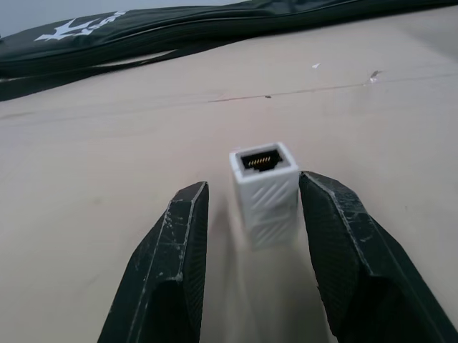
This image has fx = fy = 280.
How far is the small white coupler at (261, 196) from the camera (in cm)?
10.4
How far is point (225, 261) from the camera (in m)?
0.091
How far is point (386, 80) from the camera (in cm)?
20.5
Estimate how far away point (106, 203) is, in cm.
13.1
